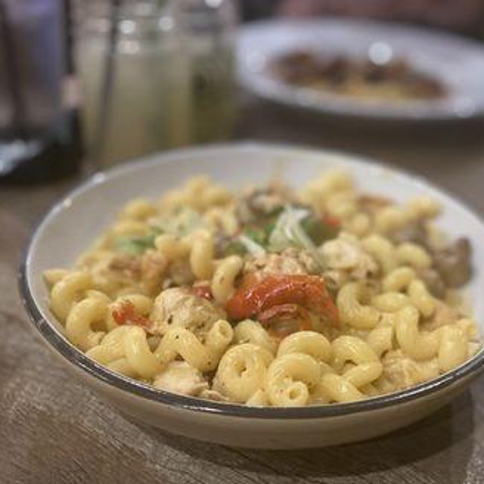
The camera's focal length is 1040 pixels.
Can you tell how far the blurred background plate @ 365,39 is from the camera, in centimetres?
approx. 100.8 cm
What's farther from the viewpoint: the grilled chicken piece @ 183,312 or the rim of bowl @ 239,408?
the grilled chicken piece
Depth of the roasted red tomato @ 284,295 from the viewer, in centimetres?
approx. 51.0 cm
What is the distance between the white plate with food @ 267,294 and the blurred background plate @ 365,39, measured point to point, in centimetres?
approx. 56.0 cm
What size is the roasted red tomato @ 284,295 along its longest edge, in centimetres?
approx. 5.0 cm
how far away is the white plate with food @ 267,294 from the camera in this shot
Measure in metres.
approx. 0.513 m
